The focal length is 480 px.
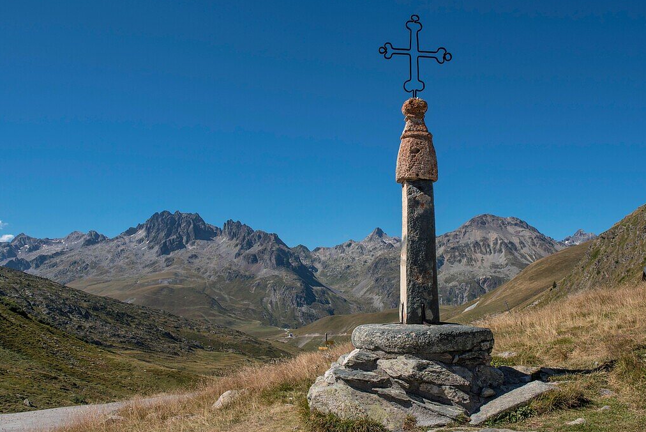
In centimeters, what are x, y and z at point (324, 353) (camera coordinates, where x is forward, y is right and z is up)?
(1680, 6, -476)

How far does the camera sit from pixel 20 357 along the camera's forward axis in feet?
113

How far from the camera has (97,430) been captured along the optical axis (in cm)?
1161

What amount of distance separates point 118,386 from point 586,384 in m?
36.3

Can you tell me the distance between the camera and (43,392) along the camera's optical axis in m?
27.3

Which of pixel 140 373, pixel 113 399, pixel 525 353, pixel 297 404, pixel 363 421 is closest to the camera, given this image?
pixel 363 421

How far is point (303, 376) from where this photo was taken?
14189 mm

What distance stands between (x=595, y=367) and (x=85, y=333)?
82.9m

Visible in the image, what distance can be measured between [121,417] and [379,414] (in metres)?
7.41

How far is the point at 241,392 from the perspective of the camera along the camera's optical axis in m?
13.4

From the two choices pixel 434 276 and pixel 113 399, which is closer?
pixel 434 276

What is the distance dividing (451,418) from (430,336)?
1.57m

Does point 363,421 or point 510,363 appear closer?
point 363,421

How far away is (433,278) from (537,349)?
16.4 ft

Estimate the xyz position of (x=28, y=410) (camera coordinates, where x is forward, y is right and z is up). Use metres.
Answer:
(22.39, -13.53, -8.93)

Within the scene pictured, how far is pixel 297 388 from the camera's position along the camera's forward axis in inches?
524

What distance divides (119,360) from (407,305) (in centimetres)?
4836

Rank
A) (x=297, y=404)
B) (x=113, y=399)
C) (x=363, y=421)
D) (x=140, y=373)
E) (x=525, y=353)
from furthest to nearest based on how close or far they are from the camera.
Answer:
1. (x=140, y=373)
2. (x=113, y=399)
3. (x=525, y=353)
4. (x=297, y=404)
5. (x=363, y=421)

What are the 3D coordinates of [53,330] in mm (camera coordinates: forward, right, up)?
(48781, -26995, -11411)

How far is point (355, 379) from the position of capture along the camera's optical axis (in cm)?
984

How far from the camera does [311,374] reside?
14272 millimetres

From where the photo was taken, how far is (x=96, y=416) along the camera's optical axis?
42.3 feet

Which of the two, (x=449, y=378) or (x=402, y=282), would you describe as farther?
(x=402, y=282)
